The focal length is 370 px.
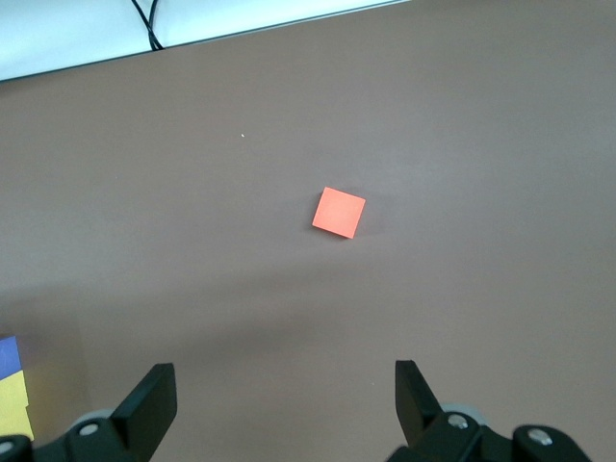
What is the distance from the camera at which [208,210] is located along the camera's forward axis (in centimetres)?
60.6

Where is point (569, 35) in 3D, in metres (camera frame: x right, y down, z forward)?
(0.403, -0.308, 0.575)

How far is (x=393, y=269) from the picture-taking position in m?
0.59

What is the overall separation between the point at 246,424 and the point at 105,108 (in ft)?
1.88

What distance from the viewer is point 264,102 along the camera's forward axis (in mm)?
599

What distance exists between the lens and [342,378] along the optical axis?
602 mm

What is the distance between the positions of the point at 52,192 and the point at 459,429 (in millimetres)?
709

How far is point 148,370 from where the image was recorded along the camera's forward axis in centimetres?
61.5

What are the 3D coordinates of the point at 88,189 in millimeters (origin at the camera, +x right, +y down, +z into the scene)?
(-369, -72, 613)

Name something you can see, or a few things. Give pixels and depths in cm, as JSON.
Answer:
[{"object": "orange cube", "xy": [339, 212], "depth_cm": 54.0}]

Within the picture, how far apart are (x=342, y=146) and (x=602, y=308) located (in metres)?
0.48

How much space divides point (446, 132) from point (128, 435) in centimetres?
58.9

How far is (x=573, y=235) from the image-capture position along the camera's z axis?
582 millimetres

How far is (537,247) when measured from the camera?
0.58 meters

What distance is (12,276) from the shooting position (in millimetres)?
621
